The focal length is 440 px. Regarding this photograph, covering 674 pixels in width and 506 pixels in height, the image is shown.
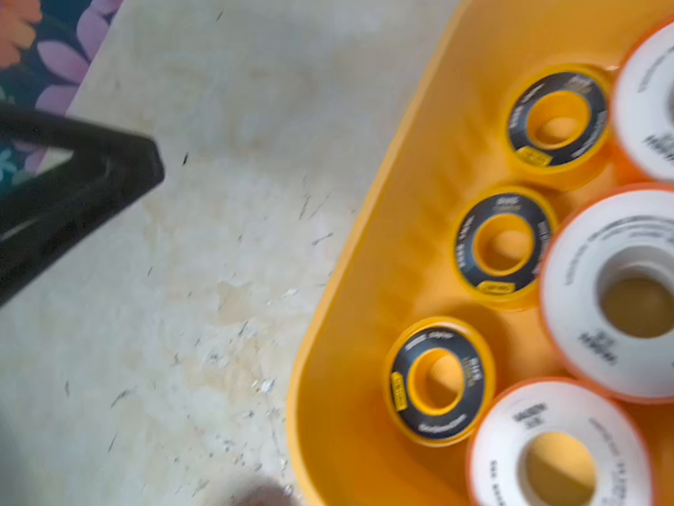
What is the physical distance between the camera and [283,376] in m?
0.274

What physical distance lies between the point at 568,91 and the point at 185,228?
0.279m

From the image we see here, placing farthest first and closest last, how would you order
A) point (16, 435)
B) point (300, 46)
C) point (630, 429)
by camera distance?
1. point (16, 435)
2. point (300, 46)
3. point (630, 429)

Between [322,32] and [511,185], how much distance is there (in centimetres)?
19.4

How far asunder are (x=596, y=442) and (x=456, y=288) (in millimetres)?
101

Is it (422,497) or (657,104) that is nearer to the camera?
(657,104)

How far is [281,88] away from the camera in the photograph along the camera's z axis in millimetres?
349

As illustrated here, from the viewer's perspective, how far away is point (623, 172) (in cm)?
16.5

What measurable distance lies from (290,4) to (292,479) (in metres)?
0.322

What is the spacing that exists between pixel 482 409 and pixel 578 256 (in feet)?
0.249

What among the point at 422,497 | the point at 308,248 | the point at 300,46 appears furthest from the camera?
the point at 300,46

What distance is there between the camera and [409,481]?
0.612 feet

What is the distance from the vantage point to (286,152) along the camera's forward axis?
0.326 meters

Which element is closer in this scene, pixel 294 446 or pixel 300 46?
pixel 294 446

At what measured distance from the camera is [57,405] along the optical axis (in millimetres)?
386

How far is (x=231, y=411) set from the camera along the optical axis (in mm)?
288

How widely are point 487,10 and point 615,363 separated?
0.150 m

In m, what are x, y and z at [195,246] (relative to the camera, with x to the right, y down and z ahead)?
(-0.101, -0.003, 0.351)

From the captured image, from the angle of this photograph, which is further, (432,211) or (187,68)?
(187,68)

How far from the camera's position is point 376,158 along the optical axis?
28.1 cm

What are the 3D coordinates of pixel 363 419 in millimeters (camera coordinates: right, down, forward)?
(13, 72, 203)

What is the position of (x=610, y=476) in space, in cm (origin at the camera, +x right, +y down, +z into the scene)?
(8.9, 6.8, 12.7)

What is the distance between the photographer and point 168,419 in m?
0.315
